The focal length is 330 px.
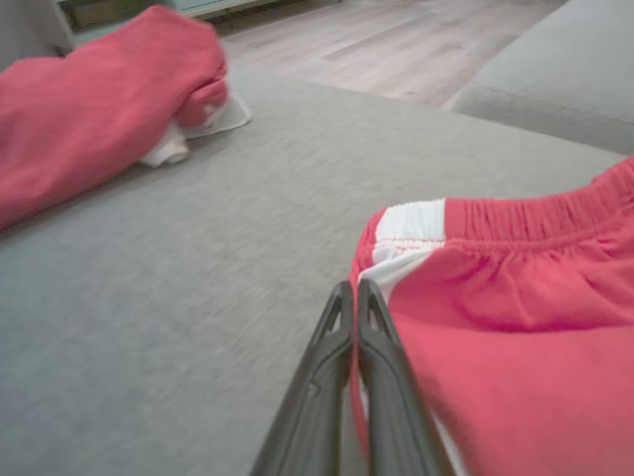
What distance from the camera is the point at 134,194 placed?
201 mm

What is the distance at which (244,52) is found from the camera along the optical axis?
1772 millimetres

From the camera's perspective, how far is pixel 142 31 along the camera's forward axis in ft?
0.699

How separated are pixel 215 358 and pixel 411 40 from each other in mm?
2036

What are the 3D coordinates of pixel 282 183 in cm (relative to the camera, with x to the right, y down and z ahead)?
(-1.9, -3.1, 19.2)

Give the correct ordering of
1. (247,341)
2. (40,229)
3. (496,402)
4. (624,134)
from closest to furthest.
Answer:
(496,402)
(247,341)
(40,229)
(624,134)

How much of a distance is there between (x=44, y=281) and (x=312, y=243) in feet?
0.413

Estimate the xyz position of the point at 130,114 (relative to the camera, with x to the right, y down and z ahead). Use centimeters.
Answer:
(-10.6, -7.1, 20.2)

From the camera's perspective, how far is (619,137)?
1.058ft

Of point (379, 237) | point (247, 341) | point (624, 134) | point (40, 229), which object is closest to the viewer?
point (247, 341)

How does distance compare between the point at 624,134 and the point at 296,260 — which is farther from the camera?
the point at 624,134

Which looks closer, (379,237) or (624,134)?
(379,237)

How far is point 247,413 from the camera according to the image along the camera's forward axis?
101 millimetres

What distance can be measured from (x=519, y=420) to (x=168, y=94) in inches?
9.27

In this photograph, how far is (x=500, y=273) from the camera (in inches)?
5.03

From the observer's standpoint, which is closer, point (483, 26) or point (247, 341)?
point (247, 341)

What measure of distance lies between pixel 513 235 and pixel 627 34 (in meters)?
0.555

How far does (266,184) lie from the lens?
0.632 ft

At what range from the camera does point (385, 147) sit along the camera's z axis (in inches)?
8.48

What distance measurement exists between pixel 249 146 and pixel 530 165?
0.591 ft

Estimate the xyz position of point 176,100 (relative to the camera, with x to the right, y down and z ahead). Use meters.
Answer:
(-0.083, -0.081, 0.208)

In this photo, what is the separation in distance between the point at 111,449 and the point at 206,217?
0.107 m

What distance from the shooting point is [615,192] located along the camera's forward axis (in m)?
0.138
